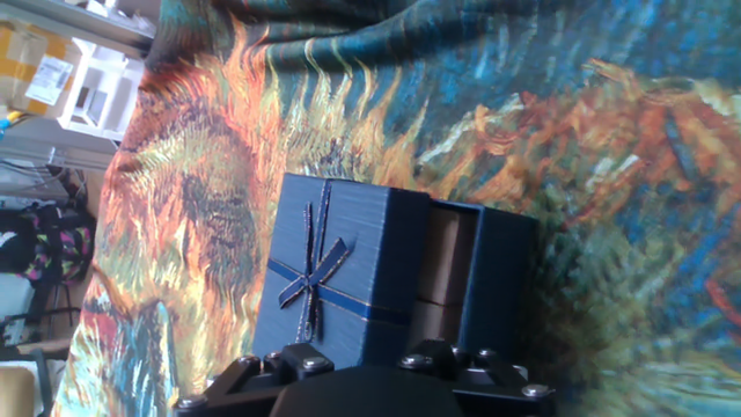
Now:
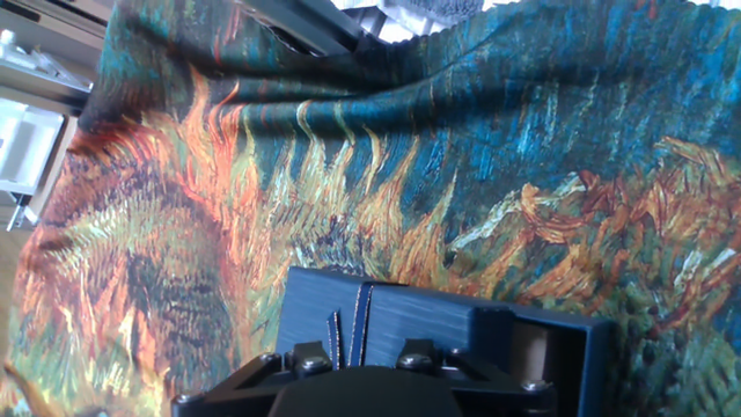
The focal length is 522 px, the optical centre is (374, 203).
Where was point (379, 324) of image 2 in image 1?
[334, 209]
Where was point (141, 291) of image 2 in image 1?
[192, 204]
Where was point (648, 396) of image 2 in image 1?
[555, 278]
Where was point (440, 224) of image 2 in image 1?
[412, 142]
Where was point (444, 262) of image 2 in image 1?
[413, 174]
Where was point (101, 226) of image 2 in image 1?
[164, 152]
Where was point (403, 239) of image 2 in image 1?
[384, 156]
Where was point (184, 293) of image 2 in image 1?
[223, 205]
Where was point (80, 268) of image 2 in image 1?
[148, 187]
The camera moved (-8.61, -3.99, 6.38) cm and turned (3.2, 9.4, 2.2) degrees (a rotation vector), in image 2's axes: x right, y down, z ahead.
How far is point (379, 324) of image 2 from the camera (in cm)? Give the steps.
Same point in image 1: (334, 209)
Lens distortion: small
With the camera's turn undone = (334, 209) rotated by (-3.2, -9.4, -2.2) degrees = (247, 242)
Parallax in x = 247 - 379 = -132 px
Pixels from centre = 247 - 374 = -127 px
Depth = (focal length × move right - pixels from centre × move ahead) / parallax = (522 × (-8.61) - (-127) × 6.38) / (-132) = (-4494.42 - (-810.26)) / (-132) = -3684.16 / (-132) = 27.9 cm
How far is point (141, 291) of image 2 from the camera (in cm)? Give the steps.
Same point in image 1: (192, 204)
Lens distortion: small
With the camera's turn undone = (192, 204) rotated by (-3.2, -9.4, -2.2) degrees = (89, 244)
Parallax in x = 89 - 141 = -52 px
Pixels from centre = 89 - 374 = -285 px
Depth = (focal length × move right - pixels from centre × move ahead) / parallax = (522 × (-8.61) - (-285) × 6.38) / (-52) = (-4494.42 - (-1818.3)) / (-52) = -2676.12 / (-52) = 51.5 cm
